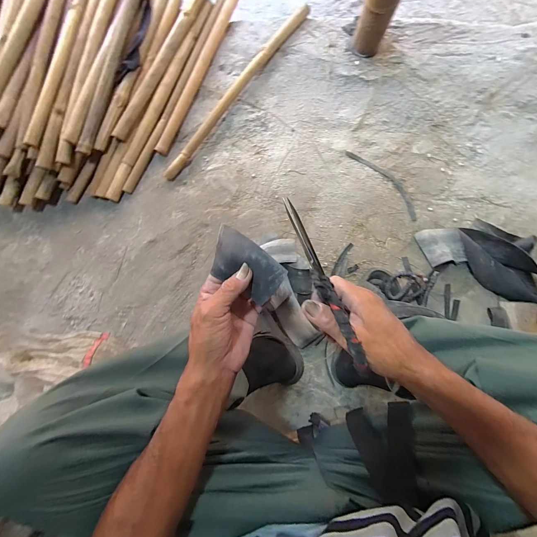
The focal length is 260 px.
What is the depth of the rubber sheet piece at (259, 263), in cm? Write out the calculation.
Edges: (216, 246), (289, 295)
True span ~ 10.9 cm
Apparent span = sqrt((289 - 216)**2 + (295 - 246)**2) = 88 px
Depth = focal length * true span / apparent span = 260 * 10.9 / 88 = 32.2 cm
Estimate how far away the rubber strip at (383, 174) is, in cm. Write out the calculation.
Edges: (345, 150), (416, 220)
True span ~ 27.7 cm
Apparent span = sqrt((416 - 345)**2 + (220 - 150)**2) = 100 px
Depth = focal length * true span / apparent span = 260 * 27.7 / 100 = 72.0 cm
